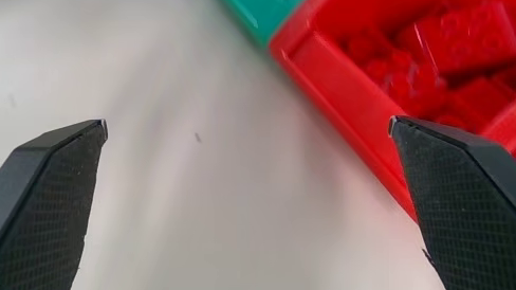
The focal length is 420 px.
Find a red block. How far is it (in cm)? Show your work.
Pixel: (471, 40)
Edges: (425, 54), (514, 27)
Apparent size = sqrt((514 - 425)**2 + (54 - 27)**2) = 93 px
Real size ~ 5.1 cm
Distance = focal length * real size / apparent size = 420 * 5.1 / 93 = 23.0 cm
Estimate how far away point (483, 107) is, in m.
0.21
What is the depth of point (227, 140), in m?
0.22
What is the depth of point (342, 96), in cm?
20.8
